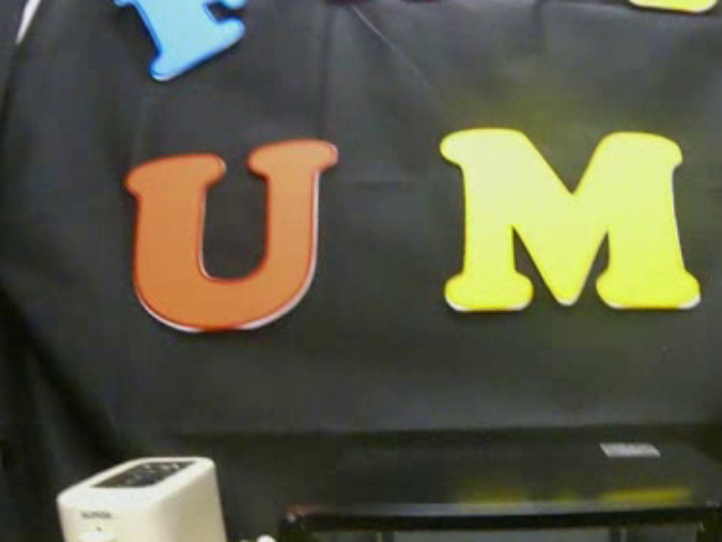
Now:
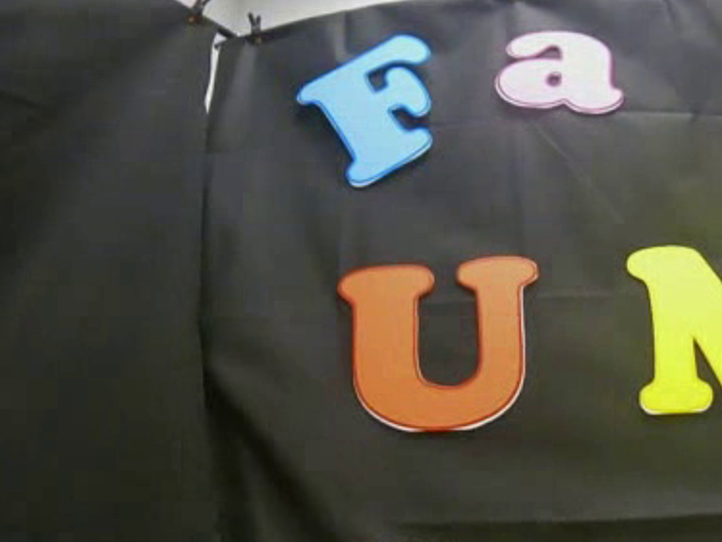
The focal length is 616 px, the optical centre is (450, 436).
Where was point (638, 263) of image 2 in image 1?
[453, 146]
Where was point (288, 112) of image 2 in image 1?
[105, 15]
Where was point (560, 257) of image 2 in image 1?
[368, 142]
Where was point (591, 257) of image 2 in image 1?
[403, 142]
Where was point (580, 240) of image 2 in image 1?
[392, 124]
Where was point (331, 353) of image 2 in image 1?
[113, 251]
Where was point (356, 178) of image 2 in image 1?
[159, 71]
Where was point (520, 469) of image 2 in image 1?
[309, 373]
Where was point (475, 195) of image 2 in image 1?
[281, 81]
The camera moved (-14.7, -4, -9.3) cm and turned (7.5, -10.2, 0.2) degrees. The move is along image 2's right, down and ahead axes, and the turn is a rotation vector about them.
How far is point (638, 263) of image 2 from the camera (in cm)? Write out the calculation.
Match in image 1: (453, 146)
Lens distortion: too large to triangulate
Depth ≈ 87.2 cm
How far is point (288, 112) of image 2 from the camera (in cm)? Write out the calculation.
Match in image 1: (105, 15)
Lens distortion: too large to triangulate
Depth ≈ 96.9 cm
